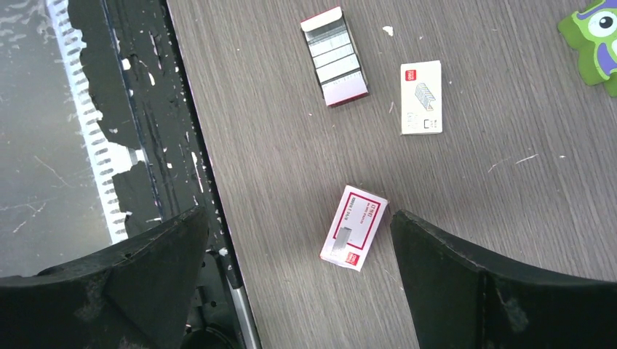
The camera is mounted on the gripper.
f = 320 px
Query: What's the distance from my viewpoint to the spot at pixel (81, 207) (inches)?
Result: Approx. 13.2 in
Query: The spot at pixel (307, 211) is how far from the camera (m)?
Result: Approx. 0.288 m
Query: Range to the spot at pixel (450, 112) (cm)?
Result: Approx. 25.8 cm
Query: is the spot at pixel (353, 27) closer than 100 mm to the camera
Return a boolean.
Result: False
